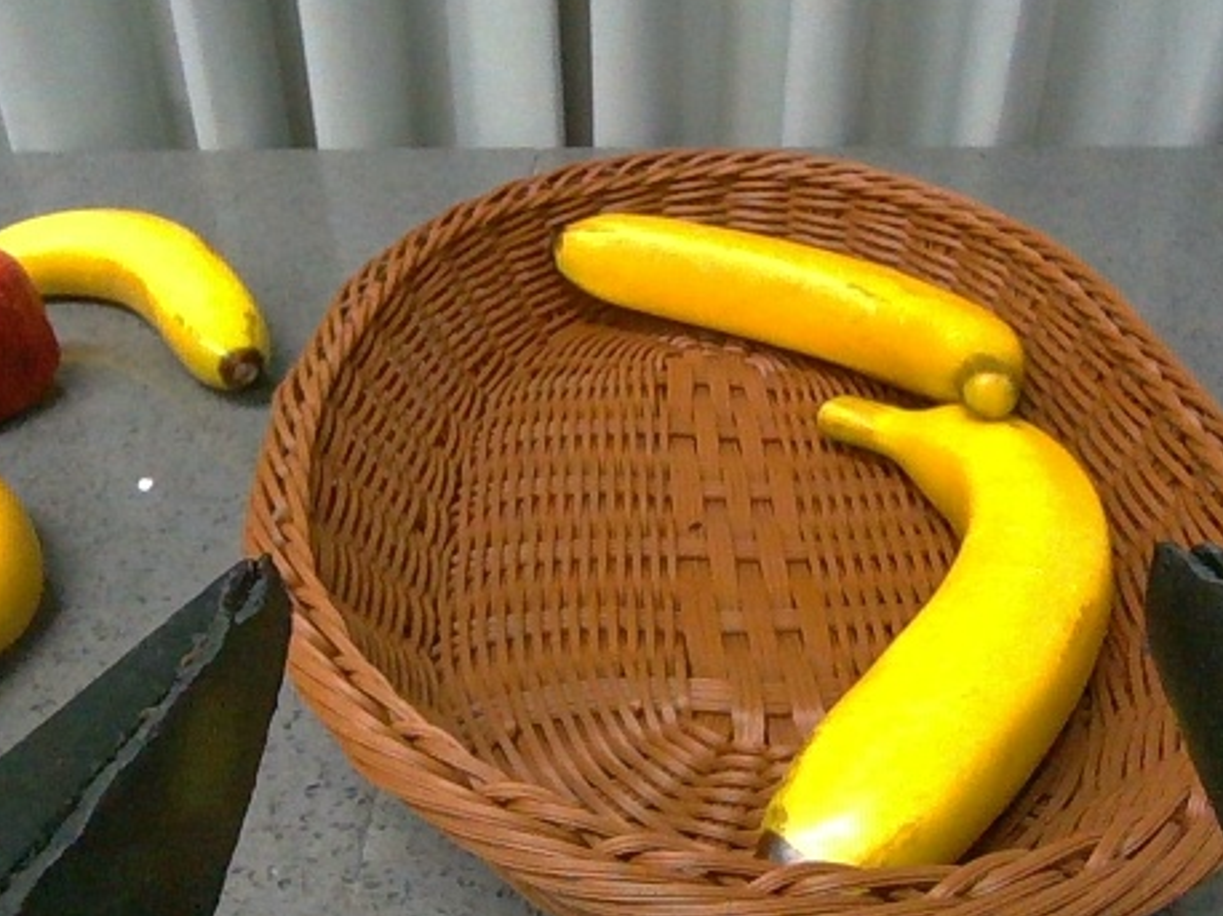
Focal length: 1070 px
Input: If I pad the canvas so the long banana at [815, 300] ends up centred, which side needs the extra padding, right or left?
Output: right
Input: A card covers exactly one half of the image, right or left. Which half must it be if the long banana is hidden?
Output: right
